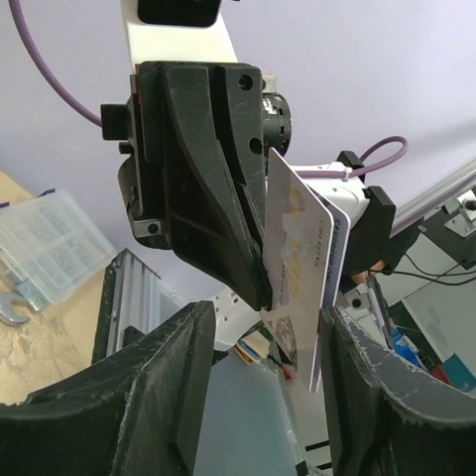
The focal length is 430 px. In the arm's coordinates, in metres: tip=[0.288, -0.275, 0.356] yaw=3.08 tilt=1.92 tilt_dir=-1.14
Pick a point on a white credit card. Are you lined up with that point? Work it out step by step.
White credit card: at (297, 217)
Going straight down, the gripper lands at: (266, 310)
Error right in the image ≈ -0.017 m, ignoring height (the point only appears right of the landing spot because of the viewpoint)
Error up in the image ≈ 0.015 m
Image right, in the arm's axes = (cos(yaw), sin(yaw)) = (cos(3.08), sin(3.08)) = (-0.998, 0.062)
Image up, in the arm's axes = (-sin(yaw), cos(yaw)) = (-0.062, -0.998)
Move = error right × image right + error up × image up = -0.017 × (-0.998, 0.062) + 0.015 × (-0.062, -0.998) = (0.016, -0.016) m
New position = tip + move = (0.288, -0.275) + (0.016, -0.016) = (0.304, -0.291) m
Length of the move = √(0.016² + (-0.016)²) = 0.023 m
Lined up (within 0.02 m)? 0.023 ≥ 0.02, so no
